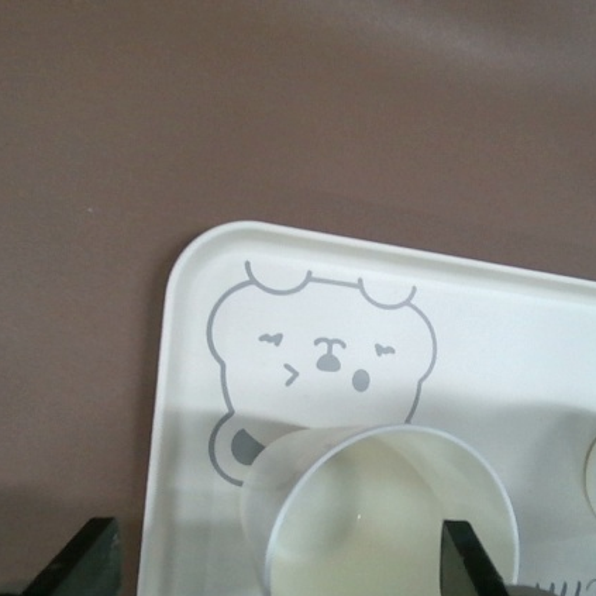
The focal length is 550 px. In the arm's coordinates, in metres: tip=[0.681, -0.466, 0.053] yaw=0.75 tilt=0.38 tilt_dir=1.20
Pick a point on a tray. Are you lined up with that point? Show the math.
Tray: pixel (296, 330)
Where the gripper would land: (255, 525)
Gap right in the picture: about 0.022 m
Gap up in the picture: about 0.072 m
Picture right, in the arm's axes = (cos(yaw), sin(yaw)) = (cos(0.75), sin(0.75)) = (0.732, 0.682)
Picture up, in the arm's axes = (-sin(yaw), cos(yaw)) = (-0.682, 0.732)
Move = gap right * picture right + gap up * picture up = 0.022 * (0.732, 0.682) + 0.072 * (-0.682, 0.732) = (-0.033, 0.068) m
Goal = tip + move = (0.681, -0.466) + (-0.033, 0.068) = (0.648, -0.398) m
Distance to move = sqrt((-0.033)^2 + 0.068^2) = 0.076 m
Lined up (within 0.02 m)? 0.076 >= 0.02, so no
